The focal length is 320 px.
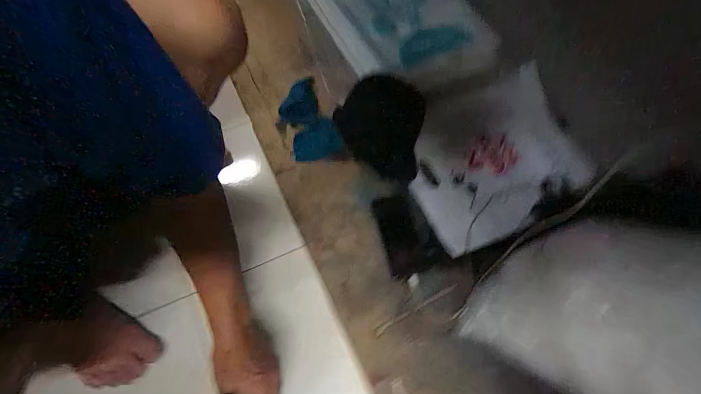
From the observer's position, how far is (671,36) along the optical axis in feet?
1.728

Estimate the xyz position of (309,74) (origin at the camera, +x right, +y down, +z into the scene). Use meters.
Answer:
(-0.094, -0.281, 0.744)

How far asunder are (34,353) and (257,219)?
365 millimetres

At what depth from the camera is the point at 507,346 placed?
544mm

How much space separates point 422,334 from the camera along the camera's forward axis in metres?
0.581

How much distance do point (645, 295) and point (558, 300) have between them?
108 mm

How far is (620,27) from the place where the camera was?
0.558 m

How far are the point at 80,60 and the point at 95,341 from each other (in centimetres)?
42.2

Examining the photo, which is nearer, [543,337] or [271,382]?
[271,382]

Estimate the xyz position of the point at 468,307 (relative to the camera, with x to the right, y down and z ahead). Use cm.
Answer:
(21.5, 20.0, 58.8)

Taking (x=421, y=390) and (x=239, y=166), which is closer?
(x=421, y=390)

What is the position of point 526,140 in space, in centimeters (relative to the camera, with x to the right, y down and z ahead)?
(39.4, -12.7, 72.7)

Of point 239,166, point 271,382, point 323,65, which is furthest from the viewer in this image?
point 323,65

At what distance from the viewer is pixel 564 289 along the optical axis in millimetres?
526

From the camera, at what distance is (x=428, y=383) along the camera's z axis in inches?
21.76

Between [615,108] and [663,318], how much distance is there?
1.309ft

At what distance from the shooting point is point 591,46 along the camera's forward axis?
1.985 feet

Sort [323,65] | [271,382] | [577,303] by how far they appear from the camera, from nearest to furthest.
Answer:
1. [271,382]
2. [577,303]
3. [323,65]

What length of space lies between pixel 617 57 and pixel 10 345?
1.065m

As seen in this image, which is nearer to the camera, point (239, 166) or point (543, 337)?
point (543, 337)

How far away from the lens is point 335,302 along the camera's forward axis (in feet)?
1.943

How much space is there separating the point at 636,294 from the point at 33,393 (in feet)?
2.843

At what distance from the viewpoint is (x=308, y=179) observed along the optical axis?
2.196ft
